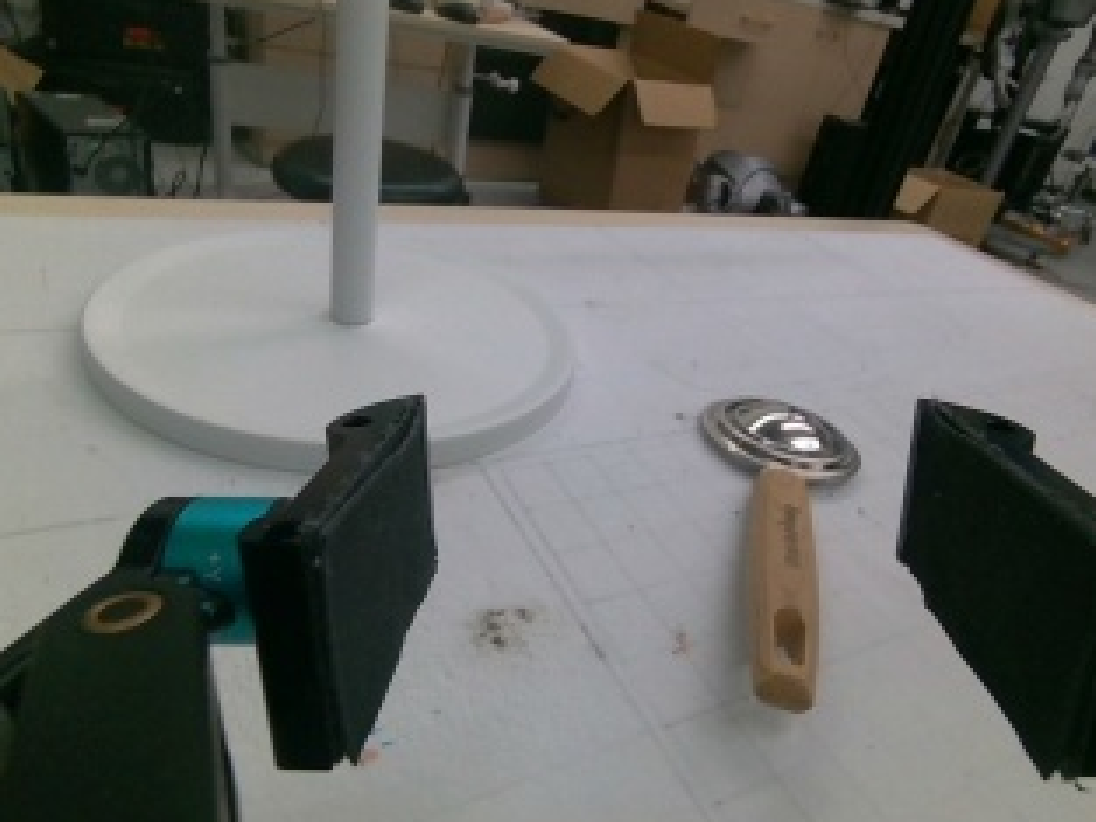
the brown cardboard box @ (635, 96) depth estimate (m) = 2.219
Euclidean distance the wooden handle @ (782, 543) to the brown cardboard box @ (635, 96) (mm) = 2188
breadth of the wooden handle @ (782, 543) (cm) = 2.1
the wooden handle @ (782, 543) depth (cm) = 25.9
